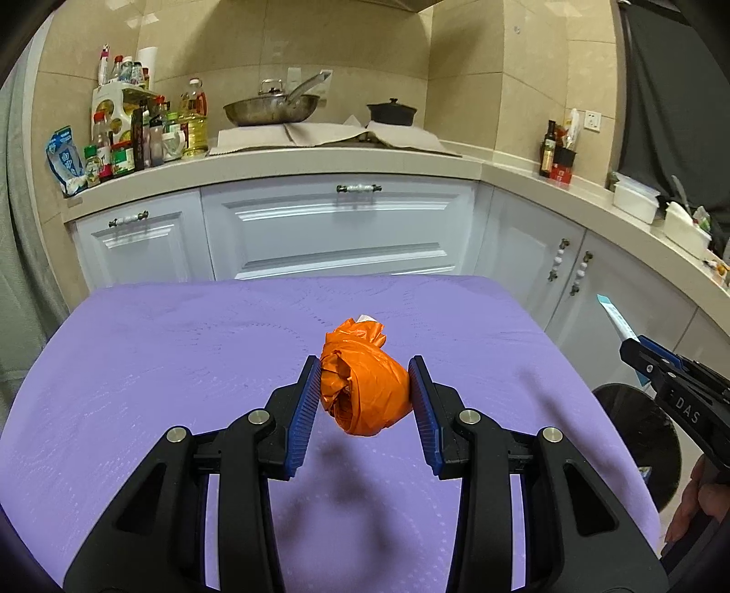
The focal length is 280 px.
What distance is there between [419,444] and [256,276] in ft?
2.101

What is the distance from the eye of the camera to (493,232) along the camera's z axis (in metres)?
0.821

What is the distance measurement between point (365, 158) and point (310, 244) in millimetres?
266

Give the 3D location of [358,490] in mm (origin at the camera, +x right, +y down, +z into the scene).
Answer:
(-7, 149, 178)

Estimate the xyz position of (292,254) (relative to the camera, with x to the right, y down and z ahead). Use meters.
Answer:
(-0.199, -0.109, 0.733)

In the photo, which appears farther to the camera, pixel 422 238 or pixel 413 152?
pixel 422 238

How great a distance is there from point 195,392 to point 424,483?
231mm

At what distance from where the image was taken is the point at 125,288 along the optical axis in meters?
0.370

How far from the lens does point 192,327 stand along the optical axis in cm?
31.4

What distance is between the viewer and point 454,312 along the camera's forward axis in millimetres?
380

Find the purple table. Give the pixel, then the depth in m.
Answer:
(137,365), 0.245 m

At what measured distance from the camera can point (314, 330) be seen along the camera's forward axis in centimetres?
33.4

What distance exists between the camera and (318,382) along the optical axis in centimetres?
11.0

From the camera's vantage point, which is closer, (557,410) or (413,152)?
(557,410)

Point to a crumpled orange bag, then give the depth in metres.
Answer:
(363,392), 0.100 metres

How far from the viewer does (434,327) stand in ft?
1.148

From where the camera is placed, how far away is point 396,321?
14.08 inches

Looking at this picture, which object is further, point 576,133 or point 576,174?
point 576,174

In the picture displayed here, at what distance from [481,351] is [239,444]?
12.01 inches
